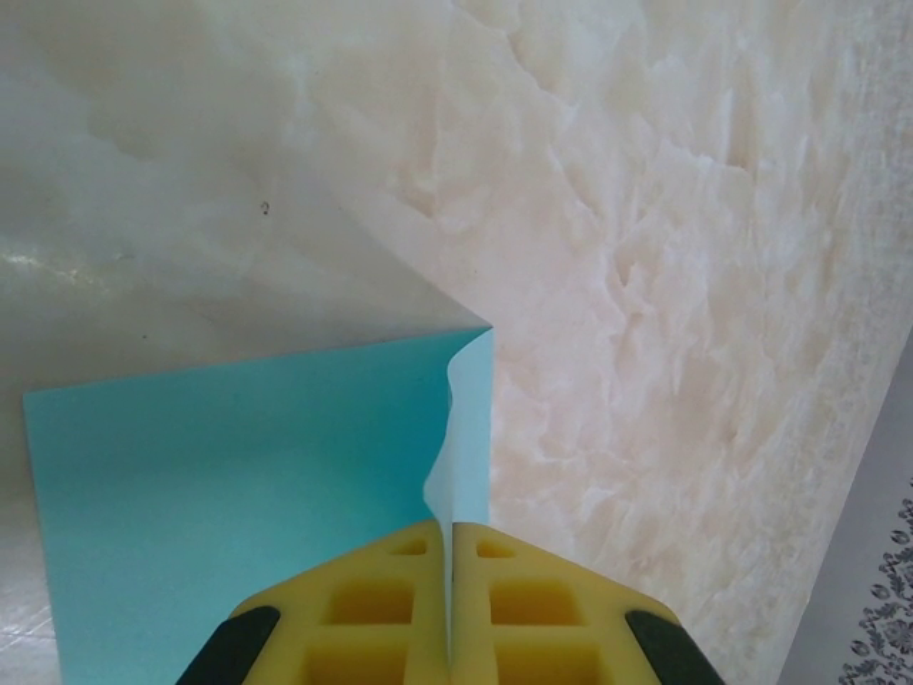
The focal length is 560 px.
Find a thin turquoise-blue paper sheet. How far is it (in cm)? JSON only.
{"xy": [197, 485], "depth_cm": 10.1}
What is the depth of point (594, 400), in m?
0.186
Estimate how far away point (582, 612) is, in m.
0.064
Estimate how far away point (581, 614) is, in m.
0.064
